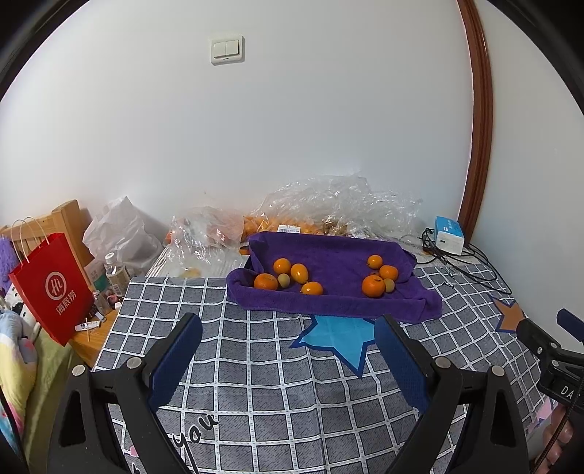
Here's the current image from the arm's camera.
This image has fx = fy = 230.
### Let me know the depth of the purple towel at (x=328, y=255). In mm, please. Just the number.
504

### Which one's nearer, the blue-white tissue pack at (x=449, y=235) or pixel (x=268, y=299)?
pixel (x=268, y=299)

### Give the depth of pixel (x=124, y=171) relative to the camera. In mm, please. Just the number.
544

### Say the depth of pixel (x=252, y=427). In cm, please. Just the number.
19.6

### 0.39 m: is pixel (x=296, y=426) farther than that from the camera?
no

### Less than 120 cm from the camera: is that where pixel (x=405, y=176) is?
yes

